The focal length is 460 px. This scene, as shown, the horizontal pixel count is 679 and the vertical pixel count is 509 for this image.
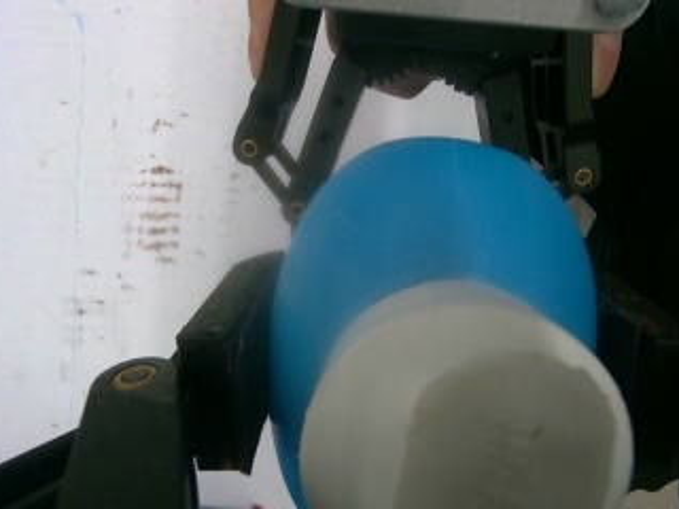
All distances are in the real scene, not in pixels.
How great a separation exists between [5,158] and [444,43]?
1.197 ft

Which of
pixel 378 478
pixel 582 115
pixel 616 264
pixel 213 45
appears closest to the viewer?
pixel 378 478

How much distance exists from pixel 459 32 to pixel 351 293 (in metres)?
0.081

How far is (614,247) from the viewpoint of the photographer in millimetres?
517

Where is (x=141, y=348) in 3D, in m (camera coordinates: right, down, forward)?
(-0.152, 0.073, 0.362)

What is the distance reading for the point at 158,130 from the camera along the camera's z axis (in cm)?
34.7

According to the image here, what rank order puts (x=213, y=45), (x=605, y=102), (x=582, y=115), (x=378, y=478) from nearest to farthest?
(x=378, y=478) < (x=582, y=115) < (x=213, y=45) < (x=605, y=102)

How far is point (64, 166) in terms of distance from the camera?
0.353 m

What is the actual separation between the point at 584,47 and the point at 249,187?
26.5cm

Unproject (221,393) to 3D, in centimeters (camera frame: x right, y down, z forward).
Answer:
(-1.8, 2.2, 7.2)

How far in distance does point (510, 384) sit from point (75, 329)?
38.7 cm

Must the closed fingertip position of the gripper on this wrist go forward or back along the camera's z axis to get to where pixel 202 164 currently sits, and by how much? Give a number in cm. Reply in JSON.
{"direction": "forward", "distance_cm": 23.5}

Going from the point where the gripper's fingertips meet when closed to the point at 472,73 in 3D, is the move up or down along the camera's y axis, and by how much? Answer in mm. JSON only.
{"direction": "up", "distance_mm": 58}

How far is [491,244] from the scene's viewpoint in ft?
0.217

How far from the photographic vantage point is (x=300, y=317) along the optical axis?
0.073m

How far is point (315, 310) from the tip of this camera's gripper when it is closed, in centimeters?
4.6

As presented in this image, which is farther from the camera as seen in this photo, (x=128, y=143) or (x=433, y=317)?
(x=128, y=143)

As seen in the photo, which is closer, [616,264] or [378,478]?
[378,478]

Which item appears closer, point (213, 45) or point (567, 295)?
point (567, 295)

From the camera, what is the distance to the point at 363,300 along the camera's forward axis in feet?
0.217

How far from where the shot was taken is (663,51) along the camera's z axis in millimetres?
405

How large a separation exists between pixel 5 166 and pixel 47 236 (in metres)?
0.059

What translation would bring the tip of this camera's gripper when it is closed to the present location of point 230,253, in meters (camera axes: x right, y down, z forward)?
(-0.098, -0.008, 0.239)

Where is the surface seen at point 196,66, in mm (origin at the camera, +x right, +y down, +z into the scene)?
(-104, -137, 341)

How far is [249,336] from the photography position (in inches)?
3.06

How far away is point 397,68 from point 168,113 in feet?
0.868

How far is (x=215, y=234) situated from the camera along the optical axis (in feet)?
1.152
